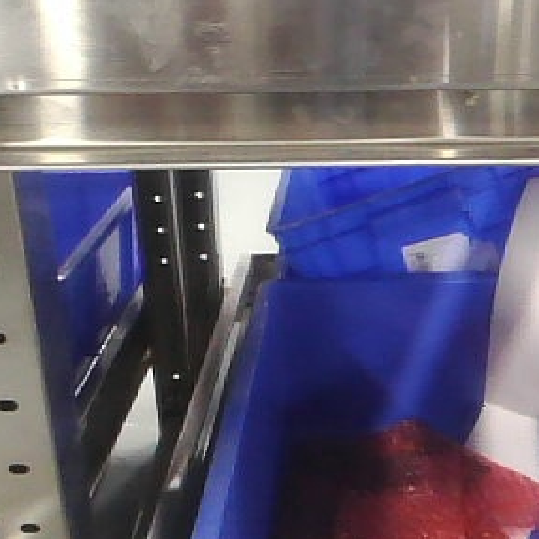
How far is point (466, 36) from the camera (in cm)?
34.8
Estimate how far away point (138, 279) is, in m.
1.318
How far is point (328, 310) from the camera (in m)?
0.971
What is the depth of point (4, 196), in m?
0.521
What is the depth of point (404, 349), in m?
0.973
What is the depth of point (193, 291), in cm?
133.6
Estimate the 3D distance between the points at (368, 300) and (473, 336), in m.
0.117
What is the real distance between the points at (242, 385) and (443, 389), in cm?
28.0
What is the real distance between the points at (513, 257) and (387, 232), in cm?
13.3
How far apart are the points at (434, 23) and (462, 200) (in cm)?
63.6
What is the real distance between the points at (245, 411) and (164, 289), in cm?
62.1
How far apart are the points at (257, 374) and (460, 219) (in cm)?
29.8
